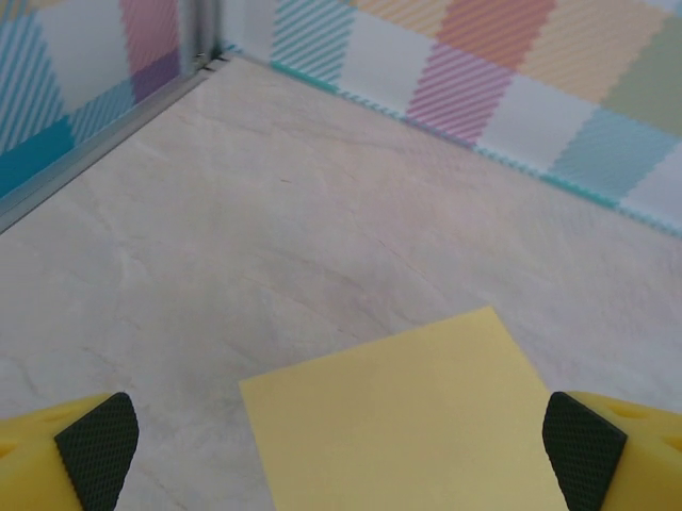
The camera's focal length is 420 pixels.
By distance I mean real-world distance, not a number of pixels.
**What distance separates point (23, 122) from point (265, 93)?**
21.4 cm.

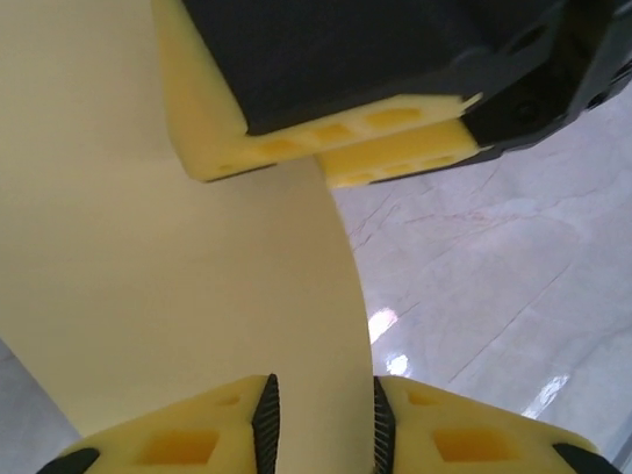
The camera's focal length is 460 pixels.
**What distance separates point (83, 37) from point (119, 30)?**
1.1 cm.

